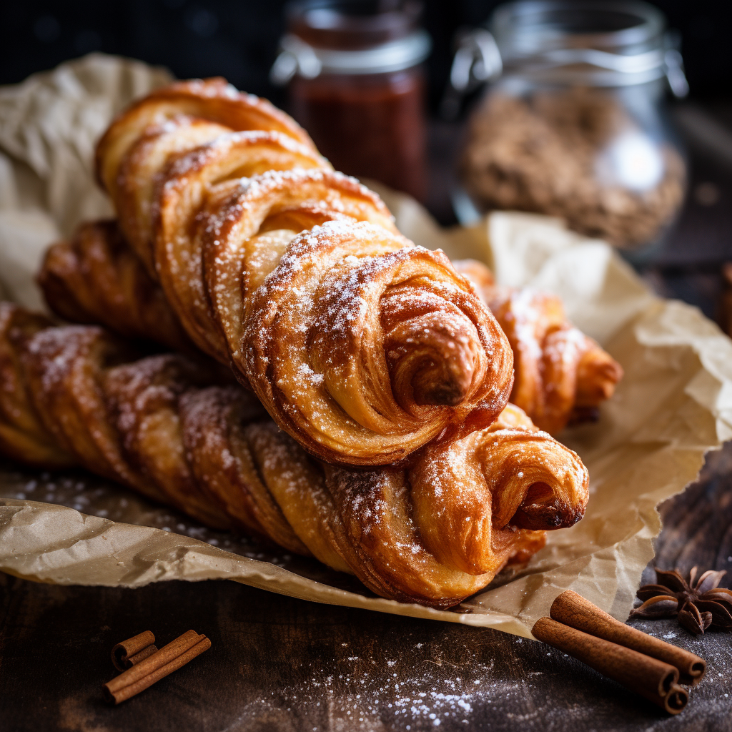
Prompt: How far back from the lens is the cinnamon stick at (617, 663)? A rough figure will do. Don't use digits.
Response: Thirty-five centimetres

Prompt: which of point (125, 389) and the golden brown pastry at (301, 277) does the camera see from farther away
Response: Point (125, 389)

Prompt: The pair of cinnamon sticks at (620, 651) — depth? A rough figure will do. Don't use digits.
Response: Thirty-five centimetres

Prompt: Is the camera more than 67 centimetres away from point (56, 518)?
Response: No

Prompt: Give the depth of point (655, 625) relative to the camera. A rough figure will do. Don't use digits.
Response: Thirty-eight centimetres

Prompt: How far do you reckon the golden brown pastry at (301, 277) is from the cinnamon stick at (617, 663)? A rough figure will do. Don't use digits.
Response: Fourteen centimetres

